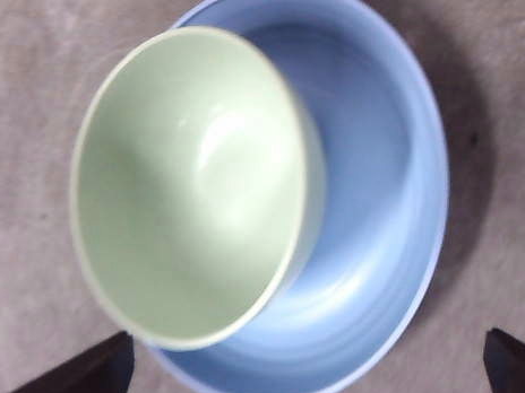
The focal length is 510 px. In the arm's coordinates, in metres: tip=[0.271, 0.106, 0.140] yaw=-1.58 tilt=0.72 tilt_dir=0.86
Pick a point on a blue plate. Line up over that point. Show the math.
Blue plate: at (355, 298)
Spot straight below the gripper: (458, 311)
Offset right in the picture ≈ -0.046 m
Offset up in the picture ≈ 0.004 m
Picture right, in the arm's axes = (cos(yaw), sin(yaw)) = (cos(-1.58), sin(-1.58)) = (-0.009, -1.000)
Picture up, in the arm's axes = (-sin(yaw), cos(yaw)) = (1.000, -0.009)
Move = offset right · picture right + offset up · picture up = -0.046 · (-0.009, -1.000) + 0.004 · (1.000, -0.009) = (0.004, 0.046) m
New position = tip + move = (0.271, 0.106) + (0.004, 0.046) = (0.275, 0.152) m
Length of the move = √(0.004² + 0.046²) = 0.046 m
Lined up before the move (within 0.02 m)? 0.046 ≥ 0.02, so no
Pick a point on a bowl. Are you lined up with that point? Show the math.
Bowl: at (197, 177)
Spot straight below the gripper: (458, 311)
Offset right in the picture ≈ -0.141 m
Offset up in the picture ≈ 0.067 m
Picture right, in the arm's axes = (cos(yaw), sin(yaw)) = (cos(-1.58), sin(-1.58)) = (-0.009, -1.000)
Picture up, in the arm's axes = (-sin(yaw), cos(yaw)) = (1.000, -0.009)
Move = offset right · picture right + offset up · picture up = -0.141 · (-0.009, -1.000) + 0.067 · (1.000, -0.009) = (0.068, 0.140) m
New position = tip + move = (0.271, 0.106) + (0.068, 0.140) = (0.339, 0.246) m
Length of the move = √(0.068² + 0.140²) = 0.156 m
Lined up (within 0.02 m)? 0.156 ≥ 0.02, so no
